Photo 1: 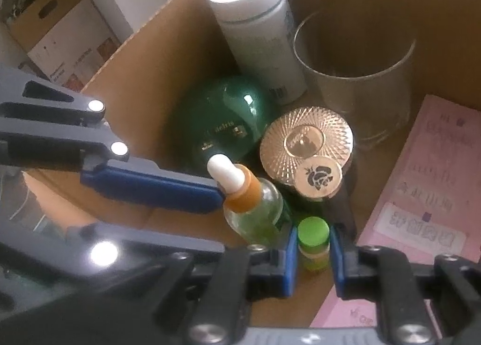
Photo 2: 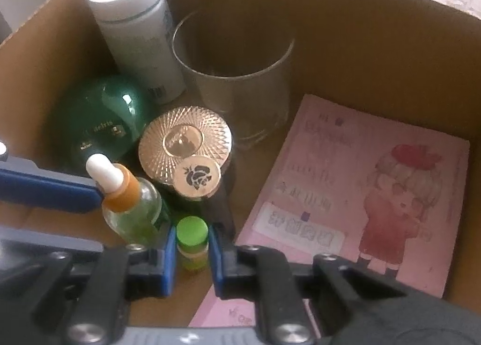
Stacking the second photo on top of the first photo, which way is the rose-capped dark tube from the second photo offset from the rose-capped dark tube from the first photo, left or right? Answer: left
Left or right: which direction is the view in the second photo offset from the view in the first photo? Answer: right
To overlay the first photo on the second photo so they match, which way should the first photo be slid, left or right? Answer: left
